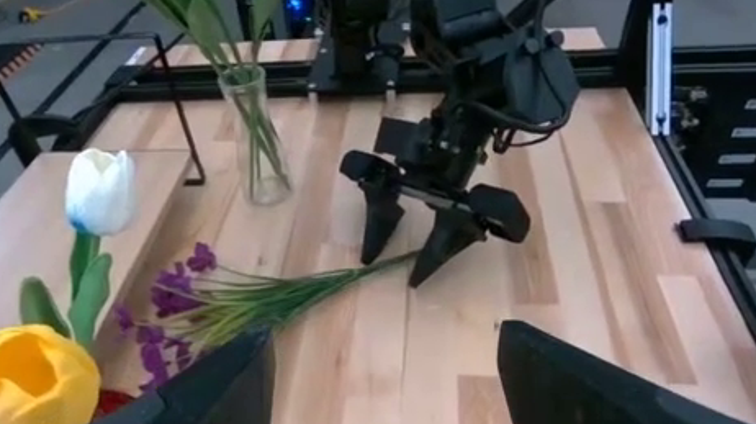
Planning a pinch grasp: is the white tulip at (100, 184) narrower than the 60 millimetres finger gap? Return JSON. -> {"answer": true}
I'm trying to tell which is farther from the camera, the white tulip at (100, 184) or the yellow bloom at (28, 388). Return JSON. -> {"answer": "white tulip"}
